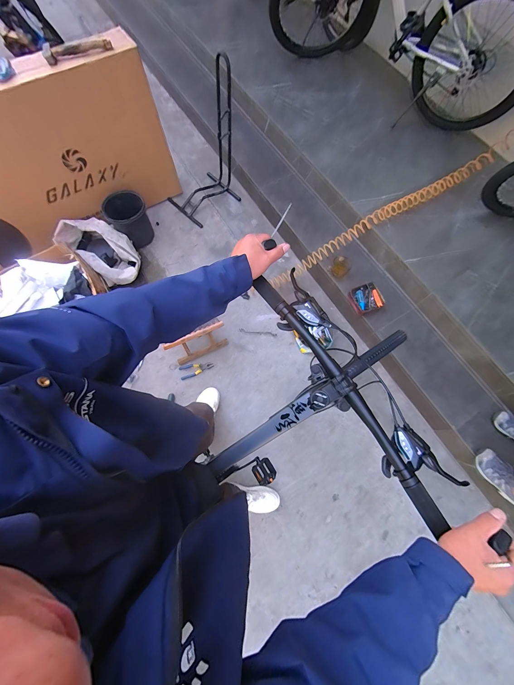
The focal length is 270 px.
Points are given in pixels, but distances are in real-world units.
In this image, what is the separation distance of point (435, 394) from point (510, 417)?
29.3 cm

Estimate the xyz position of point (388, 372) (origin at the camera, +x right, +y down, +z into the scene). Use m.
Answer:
(0.717, 0.162, 1.473)

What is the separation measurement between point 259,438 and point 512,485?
3.931ft

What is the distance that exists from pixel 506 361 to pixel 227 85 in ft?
6.274

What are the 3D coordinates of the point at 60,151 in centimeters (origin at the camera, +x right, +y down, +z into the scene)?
(-101.1, -98.1, 138.7)

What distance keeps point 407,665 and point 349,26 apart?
284.4 centimetres

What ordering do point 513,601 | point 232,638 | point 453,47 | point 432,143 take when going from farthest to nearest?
1. point 432,143
2. point 453,47
3. point 513,601
4. point 232,638

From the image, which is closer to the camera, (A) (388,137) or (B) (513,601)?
(B) (513,601)

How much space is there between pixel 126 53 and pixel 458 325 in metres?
1.996

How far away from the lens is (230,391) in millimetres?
1488

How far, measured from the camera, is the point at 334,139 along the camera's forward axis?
1702 mm

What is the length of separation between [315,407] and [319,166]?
1.658 metres

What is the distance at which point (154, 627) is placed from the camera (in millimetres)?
205

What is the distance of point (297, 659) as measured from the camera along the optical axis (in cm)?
28.3

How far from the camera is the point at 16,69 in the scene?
1.145 meters

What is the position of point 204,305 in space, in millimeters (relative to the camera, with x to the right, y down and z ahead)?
(-94, -66, 485)

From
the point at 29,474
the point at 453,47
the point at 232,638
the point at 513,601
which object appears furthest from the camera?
the point at 453,47

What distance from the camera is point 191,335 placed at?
127.4 cm

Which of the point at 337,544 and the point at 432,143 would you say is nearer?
the point at 337,544

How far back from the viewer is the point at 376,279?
4.935ft

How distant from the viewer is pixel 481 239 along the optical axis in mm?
1450

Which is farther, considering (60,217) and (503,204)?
(60,217)

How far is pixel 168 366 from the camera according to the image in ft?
4.943
